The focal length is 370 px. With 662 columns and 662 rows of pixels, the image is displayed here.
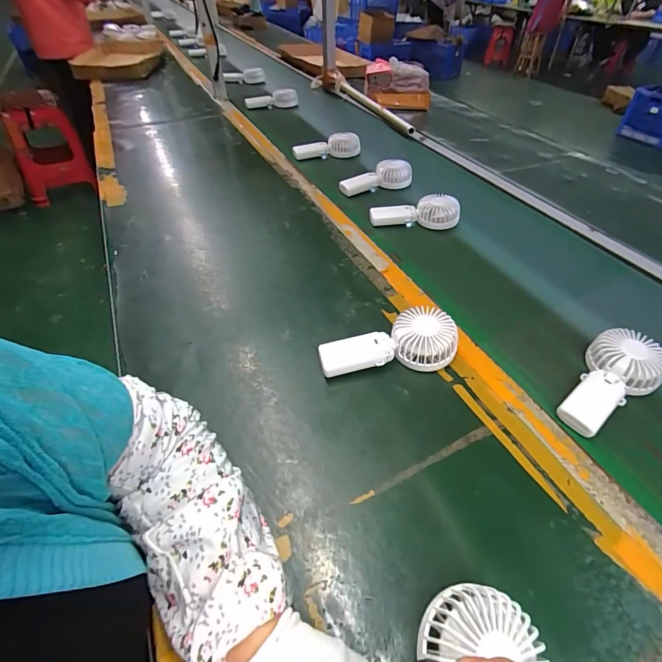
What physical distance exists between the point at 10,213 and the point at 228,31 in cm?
148.5

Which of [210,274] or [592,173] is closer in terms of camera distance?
[210,274]

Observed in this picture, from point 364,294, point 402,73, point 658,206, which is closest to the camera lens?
point 364,294

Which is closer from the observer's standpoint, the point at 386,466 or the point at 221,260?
the point at 386,466

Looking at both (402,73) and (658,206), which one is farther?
(402,73)

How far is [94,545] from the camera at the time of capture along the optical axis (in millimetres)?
249

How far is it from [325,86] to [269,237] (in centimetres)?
99.6

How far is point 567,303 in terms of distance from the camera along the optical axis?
1.980 ft

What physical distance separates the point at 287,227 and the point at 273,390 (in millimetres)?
383

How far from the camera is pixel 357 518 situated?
0.38m

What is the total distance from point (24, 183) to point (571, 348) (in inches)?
92.14

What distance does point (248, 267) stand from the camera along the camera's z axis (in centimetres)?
65.7

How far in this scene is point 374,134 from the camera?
3.674 feet

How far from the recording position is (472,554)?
35.0 cm

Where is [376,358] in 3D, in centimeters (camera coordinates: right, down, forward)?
(5.9, 3.3, 47.7)

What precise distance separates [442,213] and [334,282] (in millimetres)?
293

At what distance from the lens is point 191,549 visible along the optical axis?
0.30 meters

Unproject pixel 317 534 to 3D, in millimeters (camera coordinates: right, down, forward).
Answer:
(-11, 188, 368)

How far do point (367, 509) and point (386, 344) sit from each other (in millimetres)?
192

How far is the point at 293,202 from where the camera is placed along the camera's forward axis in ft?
2.61

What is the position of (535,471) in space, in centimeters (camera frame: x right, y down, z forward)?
(22.2, 15.0, 39.9)

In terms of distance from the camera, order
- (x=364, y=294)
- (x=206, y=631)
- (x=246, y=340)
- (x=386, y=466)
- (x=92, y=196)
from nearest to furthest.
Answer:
(x=206, y=631), (x=386, y=466), (x=246, y=340), (x=364, y=294), (x=92, y=196)

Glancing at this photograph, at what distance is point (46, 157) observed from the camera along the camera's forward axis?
1.82 m
